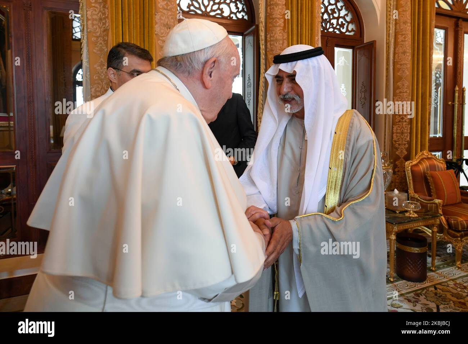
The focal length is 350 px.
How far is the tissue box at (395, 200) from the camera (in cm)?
427.7
